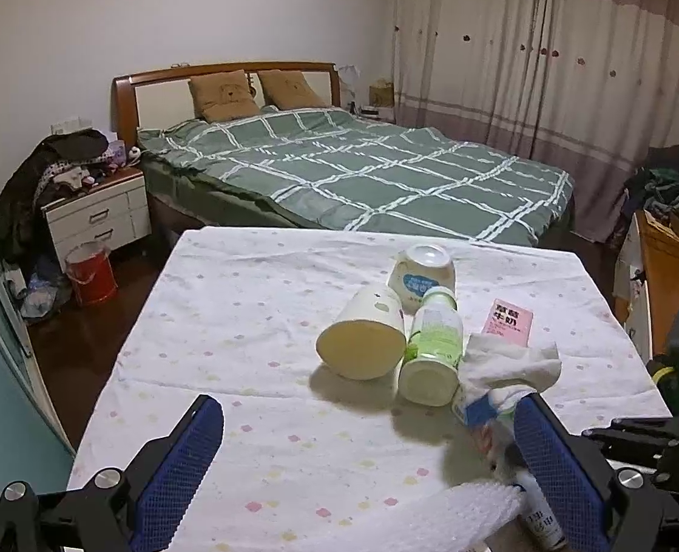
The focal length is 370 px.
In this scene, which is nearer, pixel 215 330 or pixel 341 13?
pixel 215 330

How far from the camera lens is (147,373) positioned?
330 mm

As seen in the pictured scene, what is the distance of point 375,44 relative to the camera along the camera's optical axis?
324.2cm

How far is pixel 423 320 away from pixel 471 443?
0.403ft

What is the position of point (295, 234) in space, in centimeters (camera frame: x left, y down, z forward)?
(6.6, -6.3, 55.4)

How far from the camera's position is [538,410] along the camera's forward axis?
93mm

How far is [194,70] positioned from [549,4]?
110.77 inches

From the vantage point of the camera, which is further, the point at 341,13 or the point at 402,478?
the point at 341,13

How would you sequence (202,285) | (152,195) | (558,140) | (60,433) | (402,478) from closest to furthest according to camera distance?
(402,478)
(202,285)
(60,433)
(152,195)
(558,140)

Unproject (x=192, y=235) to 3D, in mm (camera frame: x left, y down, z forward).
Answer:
(231, -65, 551)

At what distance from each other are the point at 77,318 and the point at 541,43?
3738 millimetres

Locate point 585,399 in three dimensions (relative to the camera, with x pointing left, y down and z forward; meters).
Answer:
(-0.260, 0.129, 0.318)

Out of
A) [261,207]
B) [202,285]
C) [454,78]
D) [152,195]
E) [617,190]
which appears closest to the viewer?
[202,285]

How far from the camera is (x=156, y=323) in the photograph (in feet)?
1.30

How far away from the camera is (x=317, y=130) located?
2.37 metres

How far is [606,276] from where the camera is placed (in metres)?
2.14

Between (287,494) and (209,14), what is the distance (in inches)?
108.89

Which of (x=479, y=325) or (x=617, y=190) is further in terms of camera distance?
(x=617, y=190)

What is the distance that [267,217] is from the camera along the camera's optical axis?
128.0 centimetres

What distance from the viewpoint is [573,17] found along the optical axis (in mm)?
2046

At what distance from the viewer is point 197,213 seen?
1572mm

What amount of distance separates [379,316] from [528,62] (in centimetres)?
323.6

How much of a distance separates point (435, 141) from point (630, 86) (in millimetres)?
1792
